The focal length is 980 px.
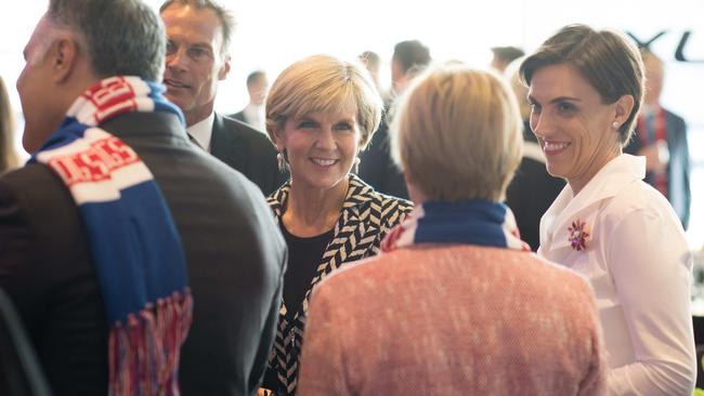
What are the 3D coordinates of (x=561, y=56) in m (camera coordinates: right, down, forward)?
(0.49, -0.33, 2.30)

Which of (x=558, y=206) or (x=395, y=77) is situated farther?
(x=395, y=77)

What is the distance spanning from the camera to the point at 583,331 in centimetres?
156

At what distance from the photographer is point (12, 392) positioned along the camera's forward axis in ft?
3.80

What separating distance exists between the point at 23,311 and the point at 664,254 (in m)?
1.25

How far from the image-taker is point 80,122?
167 centimetres

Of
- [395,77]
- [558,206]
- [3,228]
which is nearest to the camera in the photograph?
[3,228]

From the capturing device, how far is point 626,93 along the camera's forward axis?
2.28 m

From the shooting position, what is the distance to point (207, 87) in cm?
316

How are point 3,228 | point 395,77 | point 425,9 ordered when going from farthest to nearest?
1. point 425,9
2. point 395,77
3. point 3,228

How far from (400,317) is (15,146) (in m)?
2.01

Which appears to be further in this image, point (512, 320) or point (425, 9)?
point (425, 9)

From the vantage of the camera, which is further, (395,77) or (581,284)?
(395,77)

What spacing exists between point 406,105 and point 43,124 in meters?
0.69

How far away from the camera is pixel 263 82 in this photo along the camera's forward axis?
9.11 meters

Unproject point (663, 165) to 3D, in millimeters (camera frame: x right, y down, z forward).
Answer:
(1576, -167, 4953)

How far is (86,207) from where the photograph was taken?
4.94ft

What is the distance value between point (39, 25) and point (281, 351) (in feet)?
3.37

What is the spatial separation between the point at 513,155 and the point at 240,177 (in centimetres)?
52

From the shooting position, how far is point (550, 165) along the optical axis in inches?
93.4

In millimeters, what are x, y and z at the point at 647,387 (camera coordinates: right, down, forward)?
(594, 382, 1969)

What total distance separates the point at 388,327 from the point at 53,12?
2.73 feet

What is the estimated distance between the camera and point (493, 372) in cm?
151
